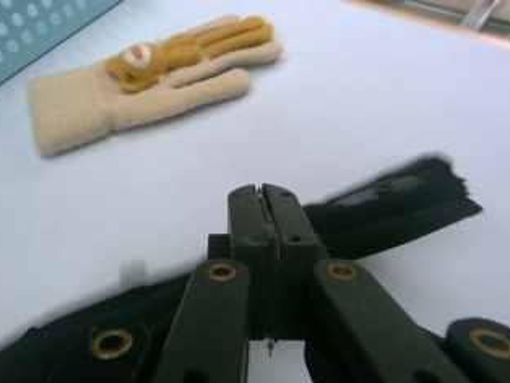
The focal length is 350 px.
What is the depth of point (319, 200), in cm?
22.0
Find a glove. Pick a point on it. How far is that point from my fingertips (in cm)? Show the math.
Where the fingertips would meet: pixel (256, 215), depth ≈ 11.2 cm
Glove: pixel (163, 78), depth ≈ 27.0 cm
Forward = object depth − fingertip depth = 27.0 − 11.2 = 15.8 cm
Right of the fingertips ≈ -5.9 cm
Down from the fingertips ≈ -9.5 cm
Straight-line distance = √(forward² + right² + down²) = √(15.8² + (-5.9)² + (-9.5)²) = 19.4 cm
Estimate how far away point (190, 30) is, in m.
0.305
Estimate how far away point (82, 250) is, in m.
0.214
